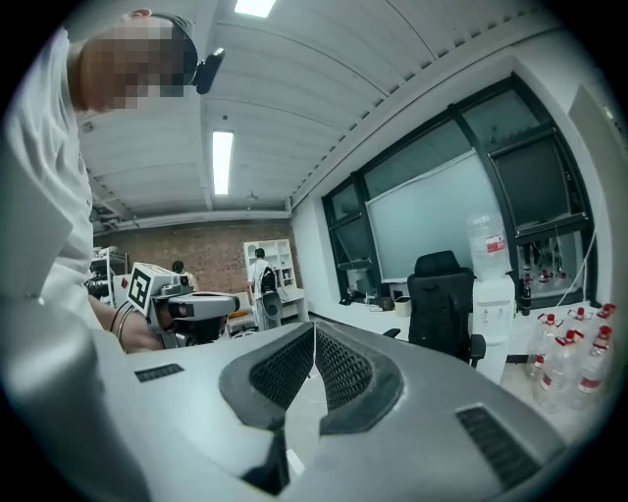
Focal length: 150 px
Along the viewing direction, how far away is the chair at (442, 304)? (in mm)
The depth is 736 mm.

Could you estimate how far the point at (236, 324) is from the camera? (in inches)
It's about 98.5 in away.

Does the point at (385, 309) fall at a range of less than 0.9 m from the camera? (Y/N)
N

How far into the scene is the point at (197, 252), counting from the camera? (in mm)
I'd estimate 2660 mm.

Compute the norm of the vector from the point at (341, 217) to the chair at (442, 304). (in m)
Just about 2.400 m.

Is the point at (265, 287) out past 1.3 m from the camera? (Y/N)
Y

